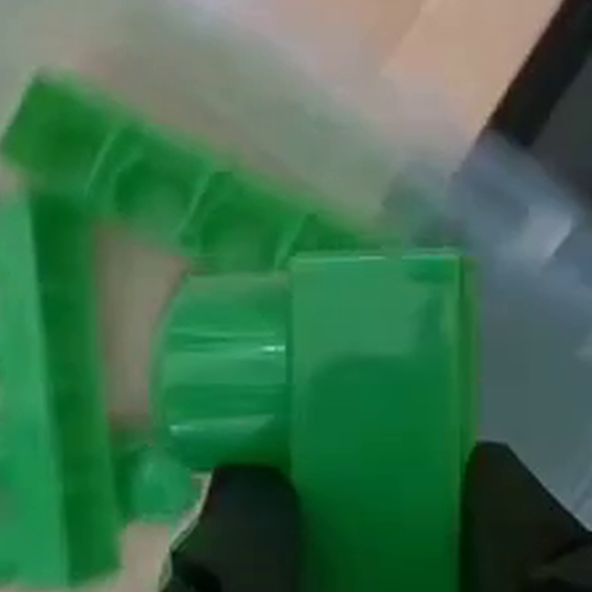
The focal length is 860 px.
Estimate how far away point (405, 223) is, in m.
0.330
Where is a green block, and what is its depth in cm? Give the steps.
Position in the image: (223, 231)
Endpoints: (162, 245), (207, 155)
Size in the image = sqrt((207 - 162)**2 + (245 - 155)**2) = 101 px
True size ~ 3.1 cm
Depth = focal length * true size / size in the image = 860 * 3.1 / 101 = 26.4 cm
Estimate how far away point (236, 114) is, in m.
0.312
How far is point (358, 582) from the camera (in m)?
0.099
